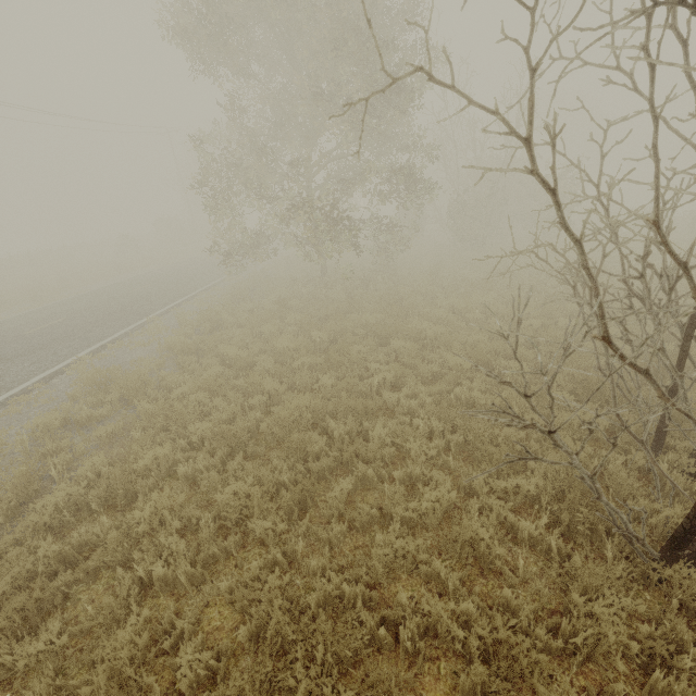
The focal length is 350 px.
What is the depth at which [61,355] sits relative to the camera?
10461 millimetres

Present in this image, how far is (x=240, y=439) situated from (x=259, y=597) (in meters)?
2.91

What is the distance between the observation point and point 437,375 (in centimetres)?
820

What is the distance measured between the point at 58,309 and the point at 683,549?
20686 millimetres

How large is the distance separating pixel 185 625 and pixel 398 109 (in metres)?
14.3

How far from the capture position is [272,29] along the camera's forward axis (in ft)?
45.2

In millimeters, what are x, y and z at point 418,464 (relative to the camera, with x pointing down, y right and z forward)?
(1808, 1085, 5383)

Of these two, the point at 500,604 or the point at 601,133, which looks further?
the point at 601,133

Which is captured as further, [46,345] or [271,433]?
[46,345]

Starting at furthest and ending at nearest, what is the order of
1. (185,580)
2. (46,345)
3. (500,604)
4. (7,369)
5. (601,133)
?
(601,133), (46,345), (7,369), (185,580), (500,604)

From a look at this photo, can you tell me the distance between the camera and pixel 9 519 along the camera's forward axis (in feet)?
16.5

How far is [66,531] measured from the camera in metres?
4.99

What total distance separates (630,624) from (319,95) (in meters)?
14.6

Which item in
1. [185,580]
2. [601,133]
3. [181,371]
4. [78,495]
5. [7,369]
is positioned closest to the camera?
[185,580]

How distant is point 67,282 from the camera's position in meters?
21.5

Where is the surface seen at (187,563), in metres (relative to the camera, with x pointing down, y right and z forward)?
(2.46, -1.82, 3.96)

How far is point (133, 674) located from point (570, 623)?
12.8 ft

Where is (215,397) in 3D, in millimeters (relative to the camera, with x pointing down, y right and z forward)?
(1019, -2722, 7168)

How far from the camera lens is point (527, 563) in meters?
4.06

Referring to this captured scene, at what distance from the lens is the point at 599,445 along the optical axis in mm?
5762

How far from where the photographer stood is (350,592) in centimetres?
369

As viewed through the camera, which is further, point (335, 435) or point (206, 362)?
point (206, 362)

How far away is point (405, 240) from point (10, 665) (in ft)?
54.9
